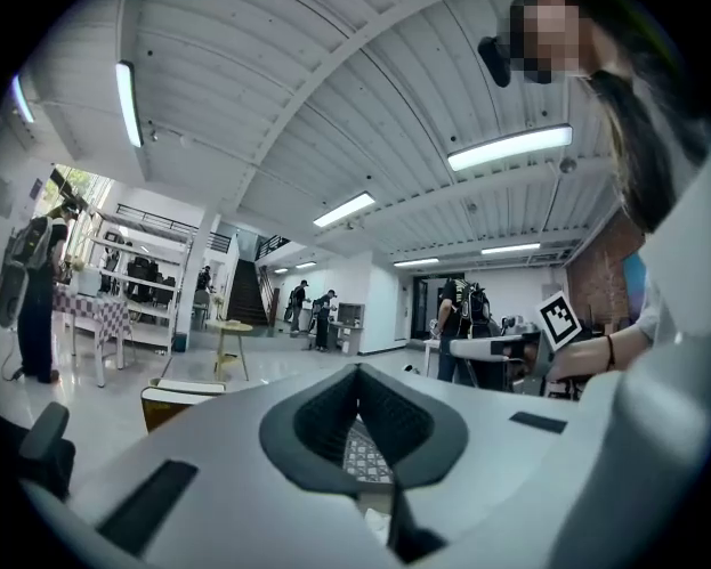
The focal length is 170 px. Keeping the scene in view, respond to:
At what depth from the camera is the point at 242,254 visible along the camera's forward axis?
567.9 centimetres

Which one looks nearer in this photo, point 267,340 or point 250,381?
point 250,381

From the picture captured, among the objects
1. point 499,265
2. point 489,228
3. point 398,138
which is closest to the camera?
point 398,138

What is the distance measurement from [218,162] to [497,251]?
5.038 metres

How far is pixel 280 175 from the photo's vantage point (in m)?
2.130

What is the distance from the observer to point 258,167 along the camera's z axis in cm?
177.6

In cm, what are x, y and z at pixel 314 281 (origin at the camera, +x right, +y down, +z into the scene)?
(-130.0, -10.6, 536.4)

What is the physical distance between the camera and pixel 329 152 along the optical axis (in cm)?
174.4

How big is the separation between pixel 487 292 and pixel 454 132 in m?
4.229

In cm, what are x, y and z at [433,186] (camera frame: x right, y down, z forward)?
(109.6, -138.4, 210.8)

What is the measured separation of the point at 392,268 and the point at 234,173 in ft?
13.911

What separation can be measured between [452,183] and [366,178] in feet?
3.909

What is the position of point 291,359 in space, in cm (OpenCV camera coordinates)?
(-121.0, 143.7, 302.7)

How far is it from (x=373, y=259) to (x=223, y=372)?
3.875 m

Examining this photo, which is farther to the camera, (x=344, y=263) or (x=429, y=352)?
(x=344, y=263)

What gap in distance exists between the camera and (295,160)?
73.56 inches

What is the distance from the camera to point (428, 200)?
225.3cm

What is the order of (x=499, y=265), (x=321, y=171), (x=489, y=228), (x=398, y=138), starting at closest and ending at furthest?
(x=398, y=138), (x=321, y=171), (x=489, y=228), (x=499, y=265)

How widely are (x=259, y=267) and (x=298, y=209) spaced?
147.77 inches

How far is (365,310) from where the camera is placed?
4131mm

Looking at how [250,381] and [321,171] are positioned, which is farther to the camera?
[321,171]

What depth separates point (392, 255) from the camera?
478.2cm

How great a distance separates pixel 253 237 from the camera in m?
5.970
